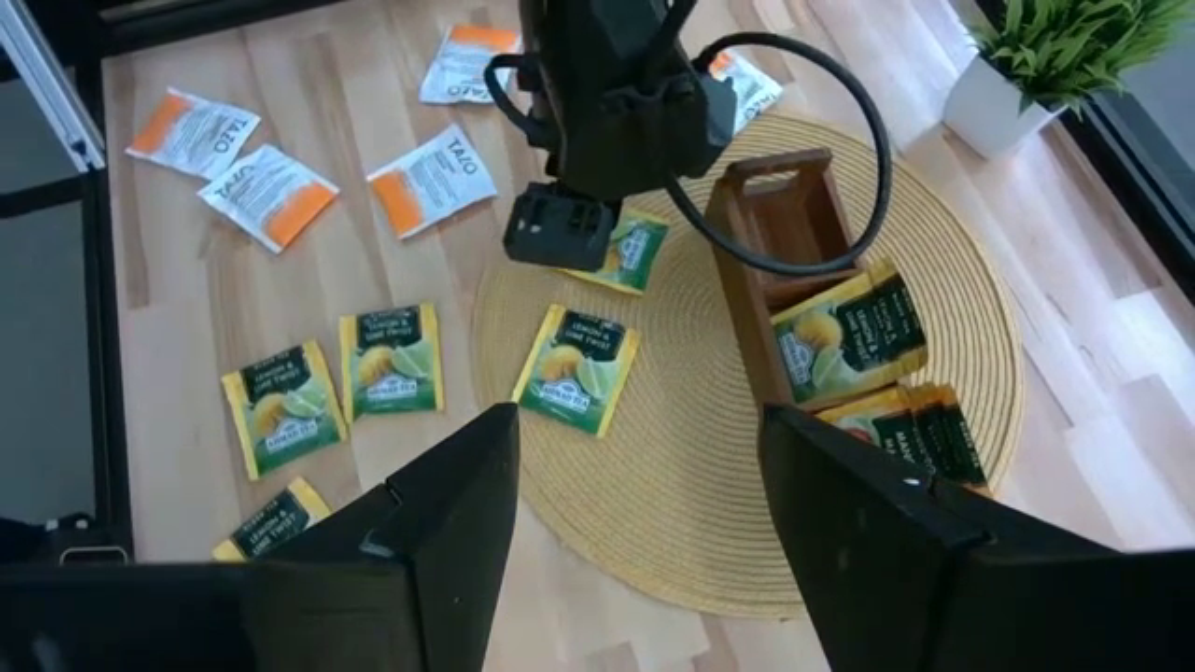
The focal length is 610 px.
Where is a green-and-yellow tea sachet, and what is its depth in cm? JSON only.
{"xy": [583, 351], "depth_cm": 40.7}
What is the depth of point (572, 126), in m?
0.25
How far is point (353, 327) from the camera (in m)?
0.41
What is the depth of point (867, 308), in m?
0.36
